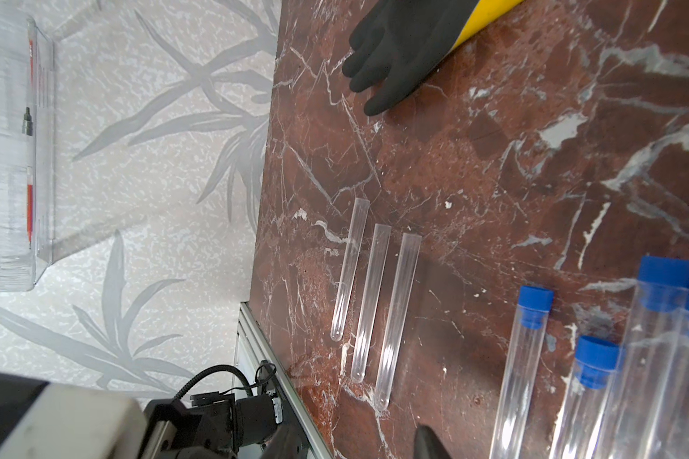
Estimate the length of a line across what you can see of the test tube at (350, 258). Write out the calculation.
Real size ~ 14.9 cm
Edge pixels: (334, 340), (363, 198)
Apparent size = sqrt((363 - 334)**2 + (340 - 198)**2) = 145 px
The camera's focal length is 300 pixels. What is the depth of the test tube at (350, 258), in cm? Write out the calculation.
Distance = focal length * real size / apparent size = 300 * 14.9 / 145 = 30.8 cm
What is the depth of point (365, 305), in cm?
30.6
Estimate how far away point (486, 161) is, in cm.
19.9
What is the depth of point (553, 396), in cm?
16.2
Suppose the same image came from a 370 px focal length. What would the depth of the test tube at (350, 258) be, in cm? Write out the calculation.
Distance = focal length * real size / apparent size = 370 * 14.9 / 145 = 38.0 cm
